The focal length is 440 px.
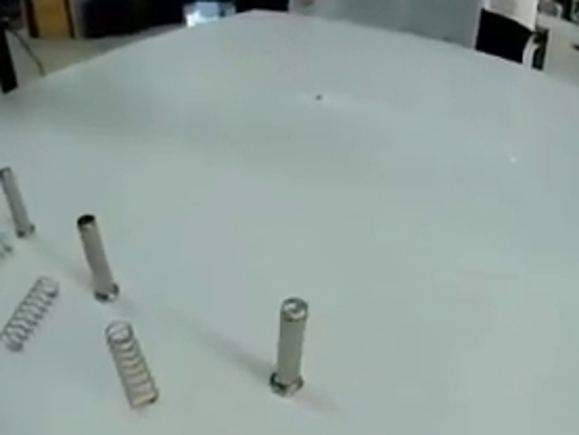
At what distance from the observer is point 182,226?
0.322m

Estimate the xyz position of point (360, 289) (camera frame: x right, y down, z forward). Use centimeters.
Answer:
(4.6, 4.4, 27.7)

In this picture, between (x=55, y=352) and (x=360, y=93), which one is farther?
(x=360, y=93)

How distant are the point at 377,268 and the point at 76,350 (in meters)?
0.198

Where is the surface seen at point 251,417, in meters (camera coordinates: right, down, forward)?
(-0.016, 0.096, 0.198)

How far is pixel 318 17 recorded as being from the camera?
44.85 inches

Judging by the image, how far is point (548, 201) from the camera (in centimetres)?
39.5

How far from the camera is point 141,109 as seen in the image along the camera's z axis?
1.726 ft

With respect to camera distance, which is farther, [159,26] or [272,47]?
[159,26]

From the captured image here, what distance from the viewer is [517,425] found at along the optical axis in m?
0.197

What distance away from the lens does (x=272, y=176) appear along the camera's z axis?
389 millimetres

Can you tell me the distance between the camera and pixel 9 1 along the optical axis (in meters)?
4.086

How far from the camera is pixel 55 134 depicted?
1.536 ft

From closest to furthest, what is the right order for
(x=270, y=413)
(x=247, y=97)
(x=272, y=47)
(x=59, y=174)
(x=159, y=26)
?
(x=270, y=413) → (x=59, y=174) → (x=247, y=97) → (x=272, y=47) → (x=159, y=26)

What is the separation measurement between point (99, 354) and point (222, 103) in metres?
0.389

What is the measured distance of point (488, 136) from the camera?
511 millimetres

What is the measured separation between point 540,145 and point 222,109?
0.413 meters

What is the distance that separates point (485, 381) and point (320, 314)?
106 mm

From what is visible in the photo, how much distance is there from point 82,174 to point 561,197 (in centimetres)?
48.3

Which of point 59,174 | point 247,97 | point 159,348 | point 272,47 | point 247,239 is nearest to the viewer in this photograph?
point 159,348

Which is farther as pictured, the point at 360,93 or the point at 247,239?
the point at 360,93

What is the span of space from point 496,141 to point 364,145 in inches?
7.43

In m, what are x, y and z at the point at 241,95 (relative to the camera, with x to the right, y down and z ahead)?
(-0.058, -0.161, 0.565)
